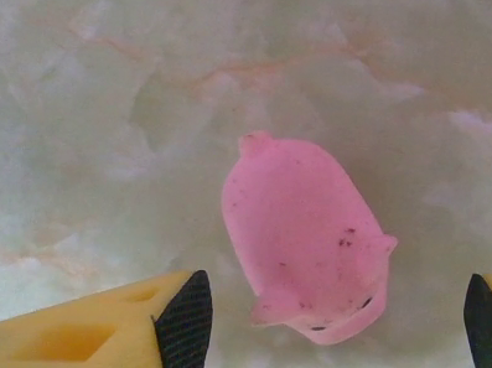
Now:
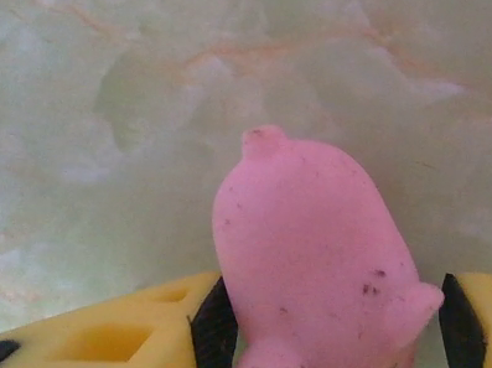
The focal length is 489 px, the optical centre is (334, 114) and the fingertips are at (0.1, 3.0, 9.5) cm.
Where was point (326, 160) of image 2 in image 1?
[305, 152]
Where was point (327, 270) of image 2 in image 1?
[312, 232]
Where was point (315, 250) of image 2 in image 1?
[302, 218]
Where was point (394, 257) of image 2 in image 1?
[361, 217]
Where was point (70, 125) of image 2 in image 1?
[111, 133]
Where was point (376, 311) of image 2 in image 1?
[350, 258]
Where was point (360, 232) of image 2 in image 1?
[334, 202]
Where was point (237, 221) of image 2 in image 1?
[241, 203]
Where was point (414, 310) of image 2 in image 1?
[378, 253]
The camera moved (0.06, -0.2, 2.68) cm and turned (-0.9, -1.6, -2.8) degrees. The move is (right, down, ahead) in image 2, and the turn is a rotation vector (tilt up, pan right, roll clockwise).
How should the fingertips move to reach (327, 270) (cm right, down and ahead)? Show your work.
In image 1: (312, 232)
Lens distortion: small
With the camera's turn undone = (312, 232) rotated by (0.9, 1.6, 2.8) degrees = (320, 223)
Disparity in y = 223 - 270 = -47 px
Pixels from centre = 223 - 114 = 109 px
Depth = (focal length * move down - pixels from centre * move ahead) / disparity = (489 * (-0.2) - 109 * 2.68) / (-47) = (-97.8 - 292.12) / (-47) = -389.92 / (-47) = 8.3 cm
Right of the camera = (x - centre x) * depth / focal length = (327 - 334) * 8.3 / 489 = -0.1 cm
Down from the camera = (y - centre y) * depth / focal length = (270 - 114) * 8.3 / 489 = 2.6 cm
From the fingertips = (right, down, depth) - fingertips = (-0.1, 2.6, 8.3) - (0.1, 3.0, 9.5) = (-0.2, -0.4, -1.2) cm
Would the fingertips close on that exact spot? yes
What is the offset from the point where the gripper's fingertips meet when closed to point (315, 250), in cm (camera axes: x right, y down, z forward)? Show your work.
In image 1: (302, 218)
Lens distortion: small
With the camera's turn undone = (302, 218) rotated by (0.9, 1.6, 2.8) degrees = (311, 208)
Disparity in y = 208 - 250 = -42 px
Pixels from centre = 208 - 114 = 94 px
Depth = (focal length * move down - pixels from centre * move ahead) / disparity = (489 * (-0.2) - 94 * 2.68) / (-42) = (-97.8 - 251.92) / (-42) = -349.72 / (-42) = 8.3 cm
Right of the camera = (x - centre x) * depth / focal length = (315 - 334) * 8.3 / 489 = -0.3 cm
Down from the camera = (y - centre y) * depth / focal length = (250 - 114) * 8.3 / 489 = 2.3 cm
From the fingertips = (right, down, depth) - fingertips = (-0.3, 2.3, 8.3) - (0.1, 3.0, 9.5) = (-0.4, -0.7, -1.2) cm
Would the fingertips close on that exact spot? maybe
